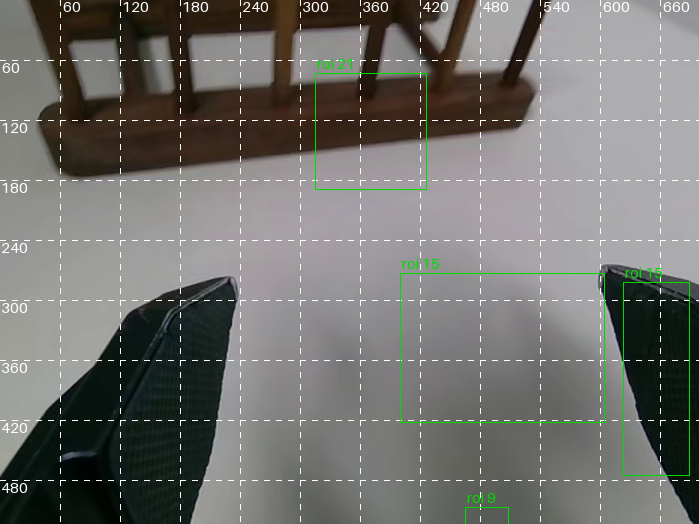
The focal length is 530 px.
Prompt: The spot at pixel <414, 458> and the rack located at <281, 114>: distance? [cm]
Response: ~13.7 cm

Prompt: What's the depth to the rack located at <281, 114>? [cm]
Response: ~20.7 cm

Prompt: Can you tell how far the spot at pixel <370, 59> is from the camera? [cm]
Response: ~21.0 cm

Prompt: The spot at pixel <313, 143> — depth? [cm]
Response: ~21.9 cm

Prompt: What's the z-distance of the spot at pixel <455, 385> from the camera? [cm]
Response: ~15.0 cm

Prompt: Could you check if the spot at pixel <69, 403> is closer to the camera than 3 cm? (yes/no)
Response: No

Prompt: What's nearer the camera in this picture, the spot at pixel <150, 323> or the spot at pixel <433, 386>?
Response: The spot at pixel <150, 323>

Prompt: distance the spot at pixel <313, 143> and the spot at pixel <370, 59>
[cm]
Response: ~4.1 cm

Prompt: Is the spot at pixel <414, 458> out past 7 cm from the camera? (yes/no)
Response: Yes

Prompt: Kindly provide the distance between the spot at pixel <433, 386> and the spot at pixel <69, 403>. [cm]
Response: ~10.7 cm

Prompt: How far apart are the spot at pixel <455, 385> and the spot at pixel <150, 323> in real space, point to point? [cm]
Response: ~10.0 cm

